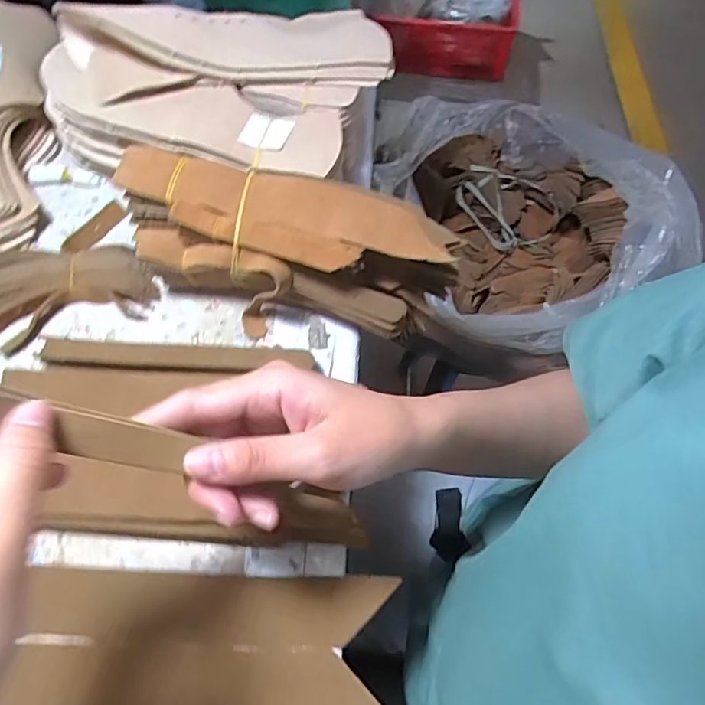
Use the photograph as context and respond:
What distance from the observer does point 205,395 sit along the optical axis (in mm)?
226

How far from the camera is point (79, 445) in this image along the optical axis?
19.7 centimetres

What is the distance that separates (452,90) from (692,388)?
187.6 cm

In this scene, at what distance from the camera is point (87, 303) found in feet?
1.32

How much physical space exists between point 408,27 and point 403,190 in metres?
1.34

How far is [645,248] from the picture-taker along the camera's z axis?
0.53m

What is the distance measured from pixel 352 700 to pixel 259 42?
19.03 inches

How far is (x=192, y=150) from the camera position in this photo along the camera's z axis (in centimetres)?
39.2

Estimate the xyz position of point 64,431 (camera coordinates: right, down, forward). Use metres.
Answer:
(-0.108, 0.029, 0.194)

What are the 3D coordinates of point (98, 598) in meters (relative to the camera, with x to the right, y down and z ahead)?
(-0.152, 0.147, 0.309)

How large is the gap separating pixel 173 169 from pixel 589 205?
49.4cm

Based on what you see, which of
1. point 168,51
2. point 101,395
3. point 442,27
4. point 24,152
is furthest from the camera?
point 442,27

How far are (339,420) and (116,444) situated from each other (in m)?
0.09

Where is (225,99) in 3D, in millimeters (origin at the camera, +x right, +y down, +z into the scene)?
(-101, -201, 416)

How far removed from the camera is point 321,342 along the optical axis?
39.3 cm

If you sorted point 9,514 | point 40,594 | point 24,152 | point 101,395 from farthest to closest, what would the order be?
point 24,152
point 101,395
point 40,594
point 9,514

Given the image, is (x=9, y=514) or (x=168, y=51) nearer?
(x=9, y=514)

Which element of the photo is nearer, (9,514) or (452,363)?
(9,514)

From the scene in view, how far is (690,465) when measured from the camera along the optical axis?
192mm

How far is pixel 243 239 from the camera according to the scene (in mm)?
354

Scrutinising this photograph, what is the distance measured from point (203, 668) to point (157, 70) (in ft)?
1.38

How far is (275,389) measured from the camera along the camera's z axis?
229 mm

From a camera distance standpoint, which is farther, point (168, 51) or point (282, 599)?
point (168, 51)
